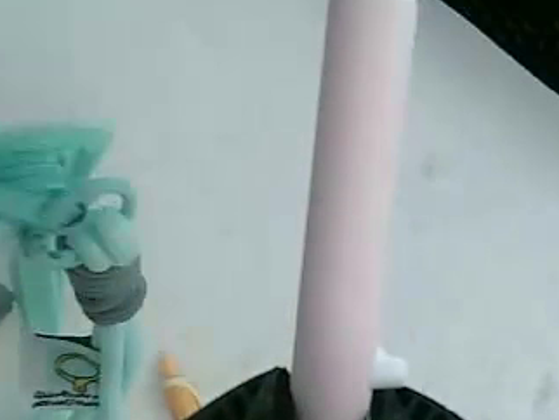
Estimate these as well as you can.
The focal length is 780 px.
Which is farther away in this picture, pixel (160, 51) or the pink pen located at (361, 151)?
Pixel (160, 51)

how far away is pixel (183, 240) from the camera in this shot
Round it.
15 in

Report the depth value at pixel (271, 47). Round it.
17 in

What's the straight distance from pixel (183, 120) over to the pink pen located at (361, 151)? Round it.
11 in

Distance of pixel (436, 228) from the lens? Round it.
16 in

